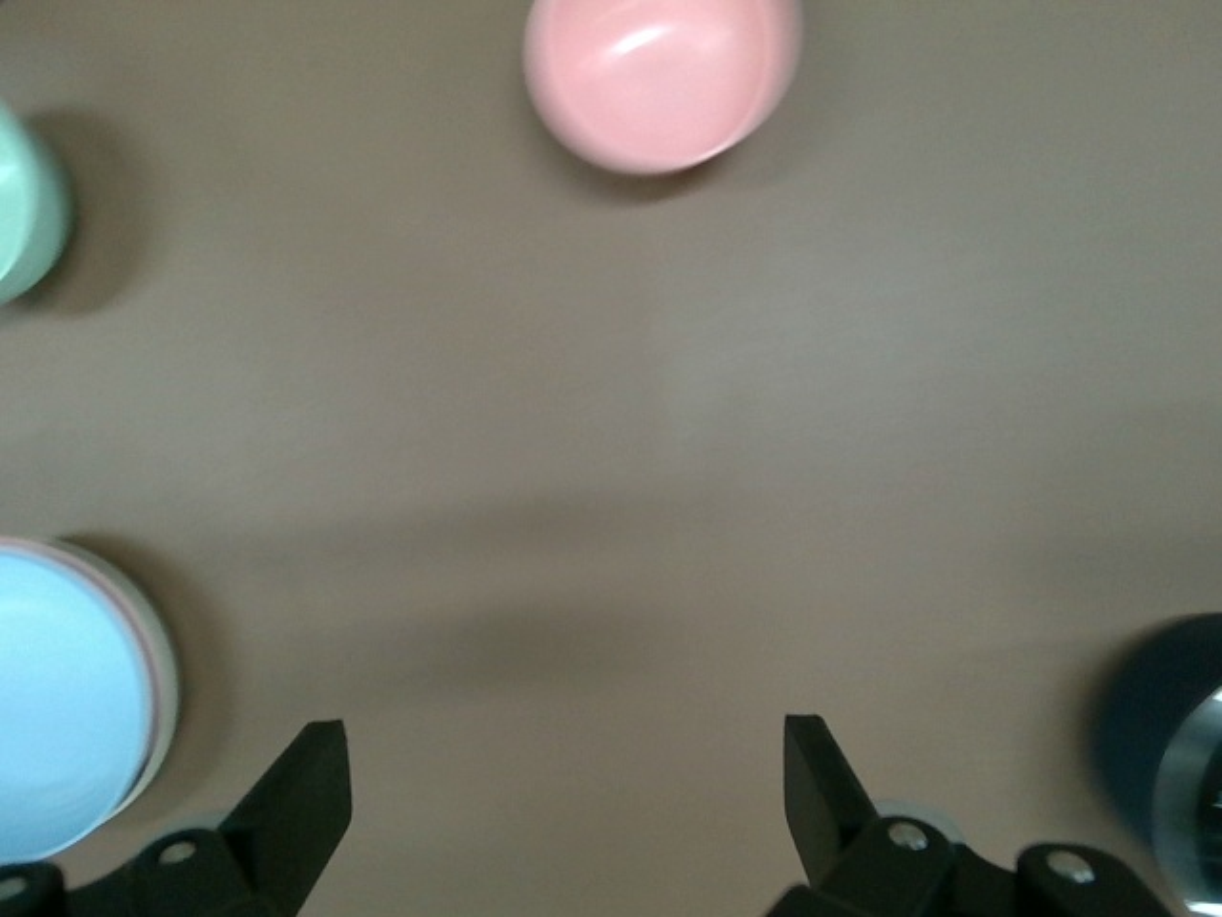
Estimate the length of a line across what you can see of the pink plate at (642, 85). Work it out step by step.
True size ≈ 14.3 cm
Edges: (529, 86), (785, 86)
Size in pixels = 785 - 529 = 256 px
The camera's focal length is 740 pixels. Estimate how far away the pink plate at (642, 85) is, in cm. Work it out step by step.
Depth = focal length * true size / size in pixels = 740 * 14.3 / 256 = 41.3 cm
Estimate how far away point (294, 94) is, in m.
0.448
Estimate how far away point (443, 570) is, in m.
0.460
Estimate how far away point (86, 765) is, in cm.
46.8
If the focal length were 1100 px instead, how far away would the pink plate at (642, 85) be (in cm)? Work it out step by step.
Depth = focal length * true size / size in pixels = 1100 * 14.3 / 256 = 61.4 cm
